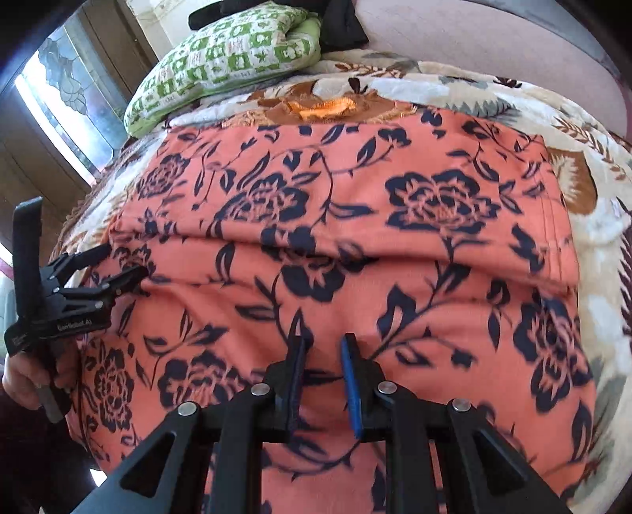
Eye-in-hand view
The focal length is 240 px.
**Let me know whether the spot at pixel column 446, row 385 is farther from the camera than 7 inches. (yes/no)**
no

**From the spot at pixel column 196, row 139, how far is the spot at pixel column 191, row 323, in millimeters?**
The spot at pixel column 196, row 139 and the spot at pixel column 191, row 323 sit about 248 millimeters from each other.

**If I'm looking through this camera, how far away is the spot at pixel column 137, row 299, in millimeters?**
The distance from the camera to the spot at pixel column 137, row 299 is 157 millimeters.

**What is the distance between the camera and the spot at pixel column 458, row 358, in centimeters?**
The z-distance from the camera to the spot at pixel column 458, row 358 is 9.6 centimeters.

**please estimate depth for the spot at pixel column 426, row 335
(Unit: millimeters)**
In camera coordinates, the spot at pixel column 426, row 335 has a depth of 105 millimeters.

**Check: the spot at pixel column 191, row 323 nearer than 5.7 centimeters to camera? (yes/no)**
no

